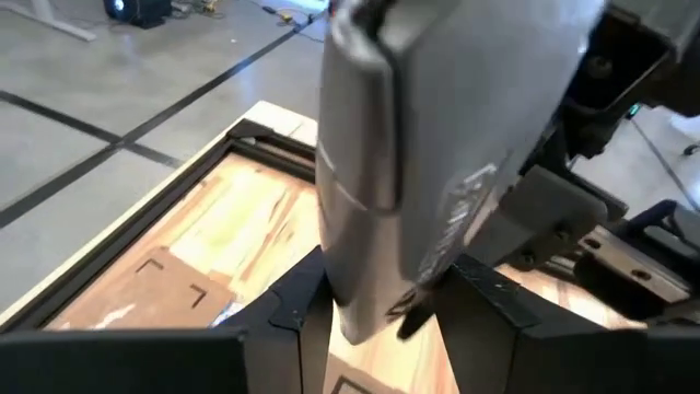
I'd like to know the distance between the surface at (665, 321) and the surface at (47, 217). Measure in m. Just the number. 1.93
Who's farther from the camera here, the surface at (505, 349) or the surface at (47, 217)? surface at (47, 217)
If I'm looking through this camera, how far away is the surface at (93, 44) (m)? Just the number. 2.58
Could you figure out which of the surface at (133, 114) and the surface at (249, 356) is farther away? surface at (133, 114)
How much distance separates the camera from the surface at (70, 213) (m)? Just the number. 1.51
